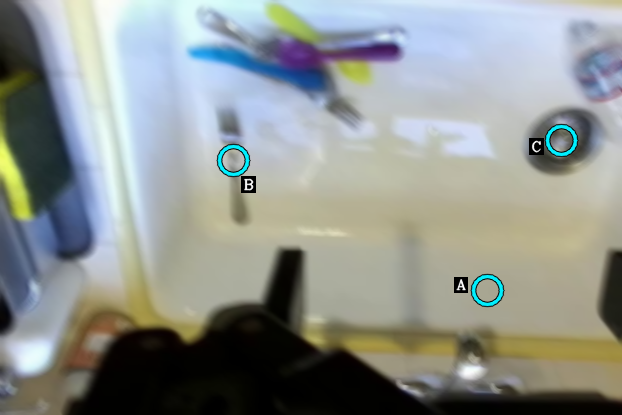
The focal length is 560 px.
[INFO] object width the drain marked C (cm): 11.1
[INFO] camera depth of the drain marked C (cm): 81.1
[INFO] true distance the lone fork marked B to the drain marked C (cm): 47.7
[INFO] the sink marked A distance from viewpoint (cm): 85.1
